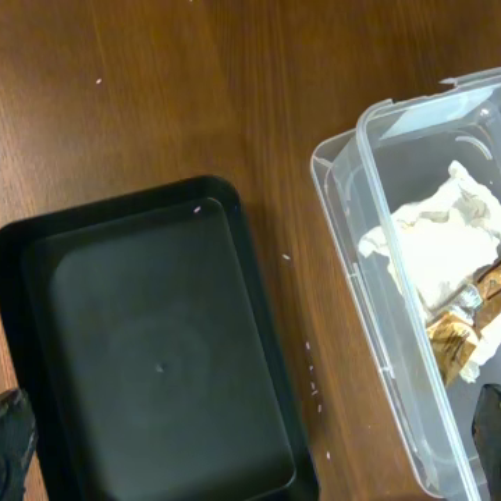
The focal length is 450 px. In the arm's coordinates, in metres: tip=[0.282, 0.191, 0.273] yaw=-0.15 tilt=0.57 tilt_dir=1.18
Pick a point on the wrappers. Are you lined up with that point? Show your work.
Wrappers: pixel (466, 265)
Going straight down, the gripper lands at: (206, 324)
Error right in the picture: about 0.213 m
Error up in the picture: about 0.051 m
Picture right, in the arm's axes = (cos(yaw), sin(yaw)) = (cos(-0.15), sin(-0.15)) = (0.989, -0.149)
Picture up, in the arm's axes = (-sin(yaw), cos(yaw)) = (0.149, 0.989)
Move = error right * picture right + error up * picture up = 0.213 * (0.989, -0.149) + 0.051 * (0.149, 0.989) = (0.218, 0.019) m
New position = tip + move = (0.282, 0.191) + (0.218, 0.019) = (0.500, 0.210) m
Length of the move = sqrt(0.218^2 + 0.019^2) = 0.219 m
Lined up (within 0.02 m)? 0.219 >= 0.02, so no
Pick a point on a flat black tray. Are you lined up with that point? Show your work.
Flat black tray: pixel (160, 376)
Going straight down, the gripper lands at: (206, 324)
Error right in the picture: about -0.036 m
Error up in the picture: about -0.042 m
Picture right, in the arm's axes = (cos(yaw), sin(yaw)) = (cos(-0.15), sin(-0.15)) = (0.989, -0.149)
Picture up, in the arm's axes = (-sin(yaw), cos(yaw)) = (0.149, 0.989)
Move = error right * picture right + error up * picture up = -0.036 * (0.989, -0.149) + (-0.042) * (0.149, 0.989) = (-0.042, -0.036) m
New position = tip + move = (0.282, 0.191) + (-0.042, -0.036) = (0.240, 0.155) m
Length of the move = sqrt((-0.042)^2 + (-0.036)^2) = 0.055 m
Lined up (within 0.02 m)? 0.055 >= 0.02, so no
